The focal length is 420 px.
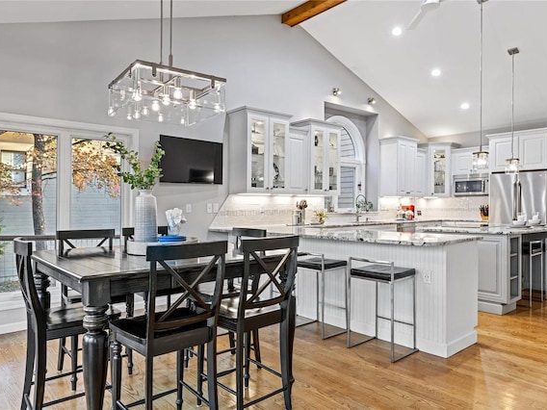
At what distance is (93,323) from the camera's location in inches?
80.4

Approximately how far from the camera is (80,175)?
4.44 meters

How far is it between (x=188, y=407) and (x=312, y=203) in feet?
15.1

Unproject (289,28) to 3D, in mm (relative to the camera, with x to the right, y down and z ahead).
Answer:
(241, -2698, 6423)

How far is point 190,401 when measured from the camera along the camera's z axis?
8.52 ft

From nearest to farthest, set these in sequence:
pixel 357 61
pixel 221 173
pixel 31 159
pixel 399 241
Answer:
pixel 399 241 < pixel 31 159 < pixel 221 173 < pixel 357 61

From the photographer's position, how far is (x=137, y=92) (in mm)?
2823

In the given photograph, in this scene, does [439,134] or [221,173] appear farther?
[439,134]

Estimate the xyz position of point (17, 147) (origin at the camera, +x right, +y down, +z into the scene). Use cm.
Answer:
(-250, -56, 407)

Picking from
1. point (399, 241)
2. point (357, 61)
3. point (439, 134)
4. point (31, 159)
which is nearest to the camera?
point (399, 241)

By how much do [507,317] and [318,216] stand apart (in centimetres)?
275

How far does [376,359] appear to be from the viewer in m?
3.33

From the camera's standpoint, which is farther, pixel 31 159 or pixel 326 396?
pixel 31 159

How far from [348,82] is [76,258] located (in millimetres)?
6029

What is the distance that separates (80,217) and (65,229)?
0.64 feet

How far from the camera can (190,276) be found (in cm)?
237

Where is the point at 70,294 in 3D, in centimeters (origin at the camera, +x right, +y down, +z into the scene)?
(-219, 96, 449)

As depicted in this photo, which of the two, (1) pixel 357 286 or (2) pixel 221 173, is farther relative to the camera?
(2) pixel 221 173

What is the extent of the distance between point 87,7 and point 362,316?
3949 mm

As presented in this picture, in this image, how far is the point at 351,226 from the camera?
631 centimetres

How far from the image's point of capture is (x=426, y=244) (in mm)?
3353

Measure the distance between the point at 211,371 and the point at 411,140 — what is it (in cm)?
705

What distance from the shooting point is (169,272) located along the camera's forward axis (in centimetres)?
199
